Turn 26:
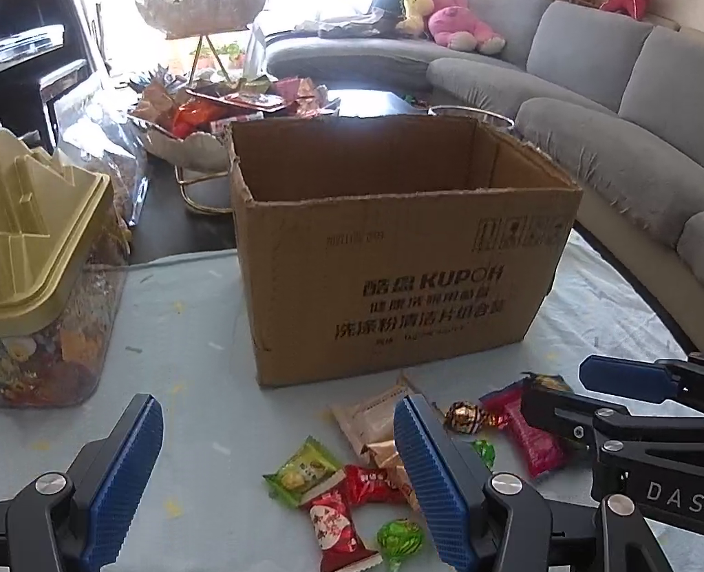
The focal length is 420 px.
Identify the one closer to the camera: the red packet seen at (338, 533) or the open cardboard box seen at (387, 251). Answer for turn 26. The red packet
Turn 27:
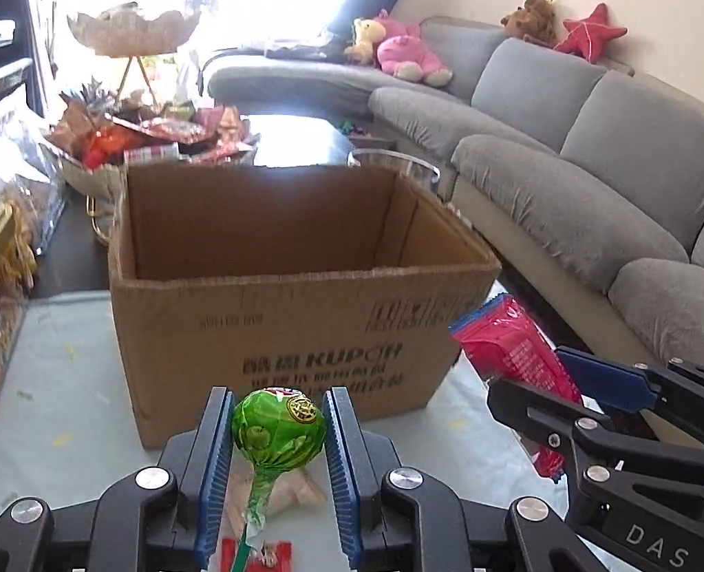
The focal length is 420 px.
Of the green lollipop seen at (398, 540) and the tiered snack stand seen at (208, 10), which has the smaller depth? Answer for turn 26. The green lollipop
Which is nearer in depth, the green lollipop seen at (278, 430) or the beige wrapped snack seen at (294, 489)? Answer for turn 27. The green lollipop
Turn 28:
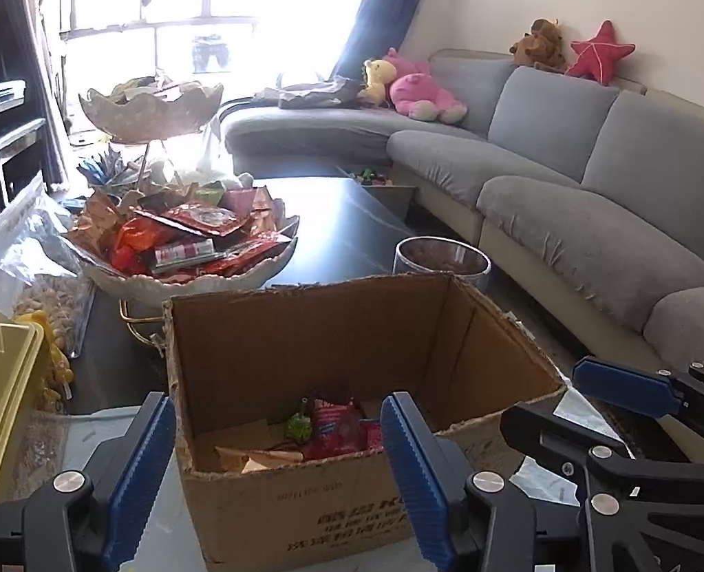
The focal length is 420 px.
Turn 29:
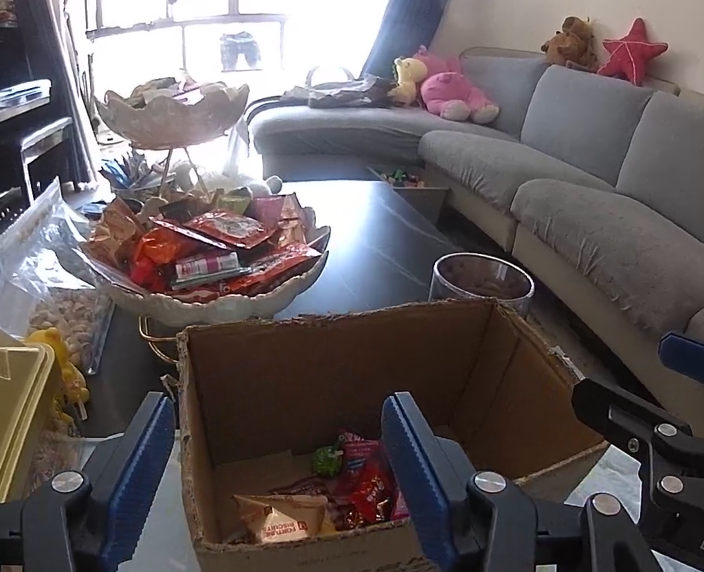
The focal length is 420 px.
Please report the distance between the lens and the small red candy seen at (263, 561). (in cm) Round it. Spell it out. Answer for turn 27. Twenty centimetres
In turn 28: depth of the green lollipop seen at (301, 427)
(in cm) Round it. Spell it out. Thirty-four centimetres
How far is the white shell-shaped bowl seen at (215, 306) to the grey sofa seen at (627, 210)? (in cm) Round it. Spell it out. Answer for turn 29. One hundred twenty-two centimetres
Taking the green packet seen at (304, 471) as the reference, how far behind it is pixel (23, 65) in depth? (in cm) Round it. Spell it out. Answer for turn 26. One hundred fifteen centimetres
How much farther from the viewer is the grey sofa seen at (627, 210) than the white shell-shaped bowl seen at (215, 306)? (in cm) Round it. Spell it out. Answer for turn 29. Seventy-one centimetres
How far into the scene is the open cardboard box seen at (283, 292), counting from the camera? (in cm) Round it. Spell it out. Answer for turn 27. Twenty centimetres
